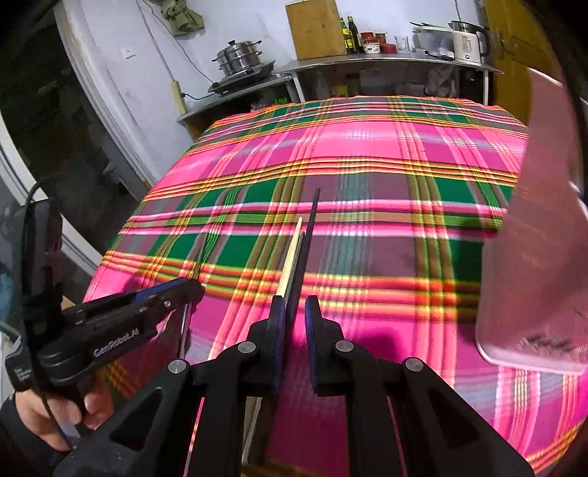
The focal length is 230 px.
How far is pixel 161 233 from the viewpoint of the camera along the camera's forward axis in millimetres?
268

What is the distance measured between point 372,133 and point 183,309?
29.8cm

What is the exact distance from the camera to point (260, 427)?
0.346 ft

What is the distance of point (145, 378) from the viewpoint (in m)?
0.145

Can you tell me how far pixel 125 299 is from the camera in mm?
156

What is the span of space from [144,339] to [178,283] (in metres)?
0.073

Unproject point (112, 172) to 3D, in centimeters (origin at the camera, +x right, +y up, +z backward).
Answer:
(-196.1, 80.8, -179.7)

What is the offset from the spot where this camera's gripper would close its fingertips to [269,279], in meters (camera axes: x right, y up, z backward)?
(-0.018, 0.011, -0.045)

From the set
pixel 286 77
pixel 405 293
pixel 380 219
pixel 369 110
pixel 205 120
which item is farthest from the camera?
pixel 205 120

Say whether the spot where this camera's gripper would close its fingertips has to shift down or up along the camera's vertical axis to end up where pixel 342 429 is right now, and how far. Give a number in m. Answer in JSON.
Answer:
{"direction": "down", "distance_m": 0.066}

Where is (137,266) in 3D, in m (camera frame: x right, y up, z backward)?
(-0.198, -0.026, -0.242)

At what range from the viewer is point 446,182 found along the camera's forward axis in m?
0.176

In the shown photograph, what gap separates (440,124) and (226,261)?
0.351 meters

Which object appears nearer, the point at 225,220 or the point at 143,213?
the point at 225,220

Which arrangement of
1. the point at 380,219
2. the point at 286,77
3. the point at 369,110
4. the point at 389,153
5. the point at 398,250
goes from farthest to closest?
1. the point at 286,77
2. the point at 369,110
3. the point at 389,153
4. the point at 380,219
5. the point at 398,250

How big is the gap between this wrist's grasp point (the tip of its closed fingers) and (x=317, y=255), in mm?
57

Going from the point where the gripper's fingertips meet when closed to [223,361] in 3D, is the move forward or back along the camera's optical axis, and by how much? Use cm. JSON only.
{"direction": "back", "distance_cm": 5.9}

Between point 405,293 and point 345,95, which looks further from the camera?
point 345,95

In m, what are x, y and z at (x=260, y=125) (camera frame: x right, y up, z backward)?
(-0.063, 0.246, -0.410)

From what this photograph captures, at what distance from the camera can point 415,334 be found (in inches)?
4.54

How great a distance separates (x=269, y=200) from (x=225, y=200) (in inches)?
2.39

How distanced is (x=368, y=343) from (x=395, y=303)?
0.102ft

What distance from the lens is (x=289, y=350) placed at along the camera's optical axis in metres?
0.135

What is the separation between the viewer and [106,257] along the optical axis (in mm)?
292

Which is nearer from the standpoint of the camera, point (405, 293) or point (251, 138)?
point (405, 293)

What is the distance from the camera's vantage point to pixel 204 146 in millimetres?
431

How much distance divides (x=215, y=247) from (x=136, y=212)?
0.821 ft
